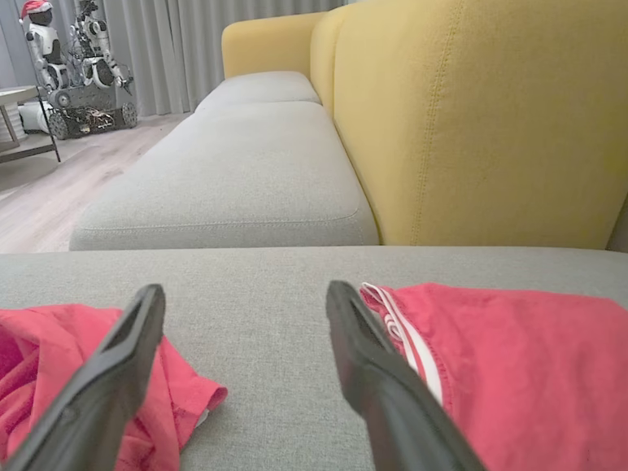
[request] So how far is the spot at pixel (394, 429) from the spot at pixel (94, 114) in centimeters? No need to be exact. Return JSON.
[reply] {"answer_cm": 367}
[request] Are the camera and the spot at pixel (612, 311) separated by more than 70 centimeters? Return JSON.
[reply] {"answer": false}
[request] i need the depth for the spot at pixel (194, 293)
(Unit: centimeters) No need to be exact. Return JSON.
[reply] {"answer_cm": 40}
[request] Any idea how far the spot at pixel (232, 245) is from the spot at pixel (97, 243) in centimeters? No need to be exact. Return JSON.
[reply] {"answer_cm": 24}
